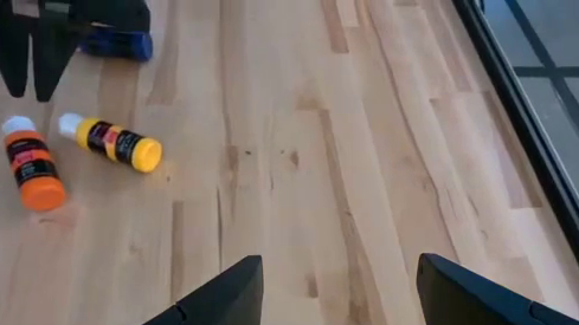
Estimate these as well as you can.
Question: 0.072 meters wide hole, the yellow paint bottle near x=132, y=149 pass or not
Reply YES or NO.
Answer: YES.

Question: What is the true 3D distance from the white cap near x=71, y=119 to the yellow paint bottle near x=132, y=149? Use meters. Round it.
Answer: 0.08 meters.

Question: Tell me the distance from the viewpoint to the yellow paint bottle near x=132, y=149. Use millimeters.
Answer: 371 millimeters.

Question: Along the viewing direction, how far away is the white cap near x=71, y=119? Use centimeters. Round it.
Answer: 39 centimeters.

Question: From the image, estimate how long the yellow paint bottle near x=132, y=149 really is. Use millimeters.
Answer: 109 millimeters.

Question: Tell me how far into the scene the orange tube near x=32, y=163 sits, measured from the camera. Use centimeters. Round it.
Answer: 35 centimeters.

